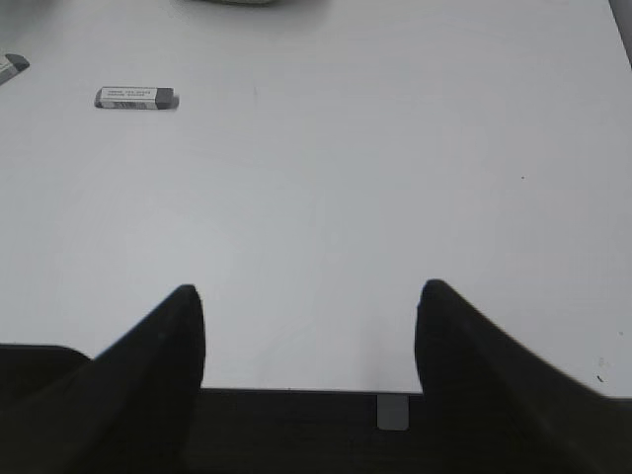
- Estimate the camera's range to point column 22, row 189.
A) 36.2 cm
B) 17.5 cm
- A)
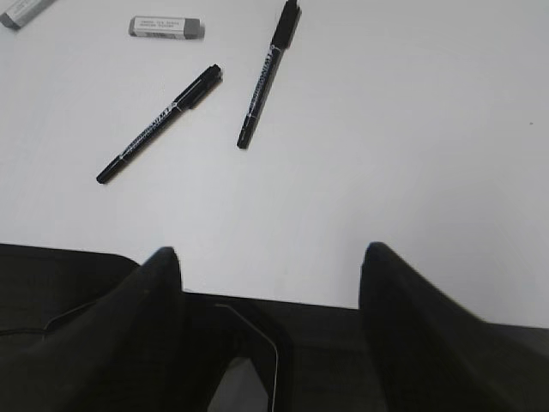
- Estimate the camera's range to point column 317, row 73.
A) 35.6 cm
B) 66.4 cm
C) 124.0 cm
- A)
